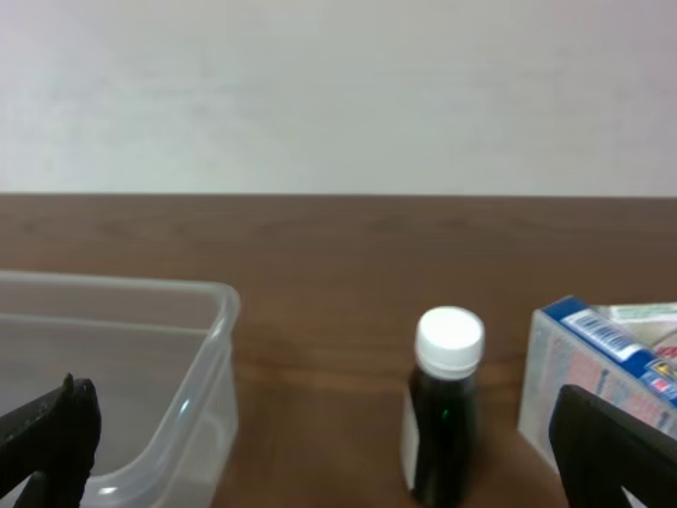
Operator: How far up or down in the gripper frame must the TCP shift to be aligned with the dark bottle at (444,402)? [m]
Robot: down 0.079 m
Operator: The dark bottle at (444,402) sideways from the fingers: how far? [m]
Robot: right 0.055 m
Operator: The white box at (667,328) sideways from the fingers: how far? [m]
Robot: right 0.221 m
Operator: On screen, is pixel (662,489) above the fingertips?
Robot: no
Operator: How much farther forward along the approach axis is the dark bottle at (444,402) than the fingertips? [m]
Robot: 0.091 m
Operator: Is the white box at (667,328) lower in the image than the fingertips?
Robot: no
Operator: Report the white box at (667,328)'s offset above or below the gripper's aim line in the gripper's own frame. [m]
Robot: down 0.096 m
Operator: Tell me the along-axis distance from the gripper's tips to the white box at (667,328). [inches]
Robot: 7.0 in
